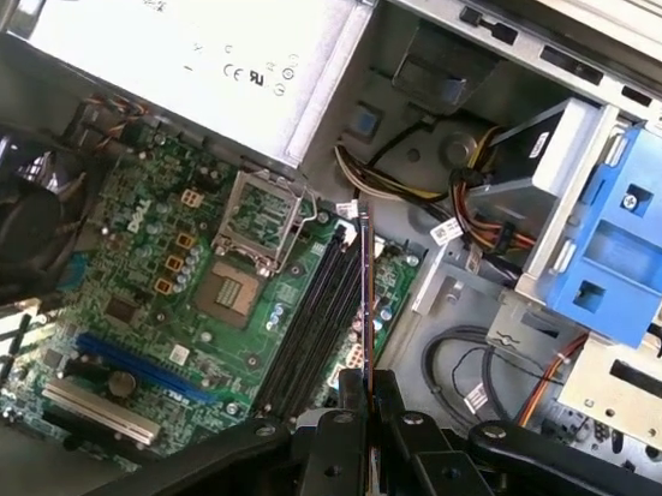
Query: Is the blue drive caddy at pixel (616, 238) or is the processor socket at pixel (238, 293) the farther one from the camera?
Result: processor socket
Query: distance from camera to pixel (482, 315)? Give it in centimeters. Leave out the unit.
Result: 35.9
Query: Between pixel (64, 474) and the blue drive caddy at pixel (616, 238), how far is it? Give it in centimeters. Leave out the unit.
Result: 37.8
Query: Check whether the distance from the camera to pixel (411, 171) exceeds 67cm.
Result: No
Query: Which one's nearer, pixel (207, 100) or pixel (71, 453)?
Result: pixel (207, 100)
Query: Would you say pixel (64, 474) is behind pixel (621, 15), depth-wise, from the camera's view?
Result: Yes
Query: Please report the distance between the lens and pixel (583, 61). Give it in centimeters. Leave out the unit.
Result: 18.9
